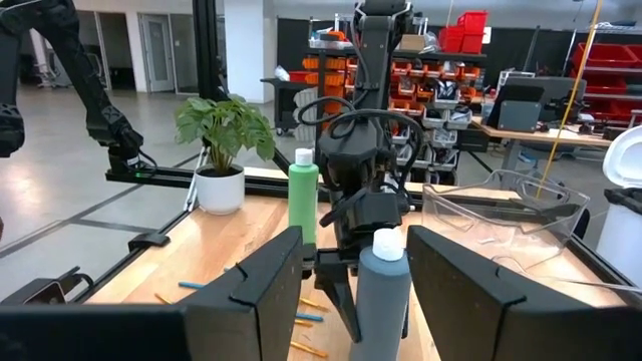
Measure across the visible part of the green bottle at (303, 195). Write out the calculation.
Physical span: about 4.6 cm
Edge pixels: (288, 195), (316, 196)
Span in pixels = sqrt((316 - 288)^2 + (196 - 195)^2) = 28 px
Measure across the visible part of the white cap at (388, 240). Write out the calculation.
Physical span: about 2.7 cm
Edge pixels: (388, 229), (388, 260)
Span in pixels = 260 - 229 = 31 px
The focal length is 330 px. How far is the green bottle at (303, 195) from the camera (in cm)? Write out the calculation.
Distance = focal length * physical span / span in pixels = 330 * 4.6 / 28 = 54.2 cm
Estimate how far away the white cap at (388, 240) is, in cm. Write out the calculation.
Distance = focal length * physical span / span in pixels = 330 * 2.7 / 31 = 28.7 cm
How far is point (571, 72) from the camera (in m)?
4.23
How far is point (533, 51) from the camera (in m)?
4.25
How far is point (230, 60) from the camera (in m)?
4.72
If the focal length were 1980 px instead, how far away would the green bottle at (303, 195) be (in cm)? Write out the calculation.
Distance = focal length * physical span / span in pixels = 1980 * 4.6 / 28 = 325.3 cm
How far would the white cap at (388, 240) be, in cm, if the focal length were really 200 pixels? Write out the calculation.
Distance = focal length * physical span / span in pixels = 200 * 2.7 / 31 = 17.4 cm
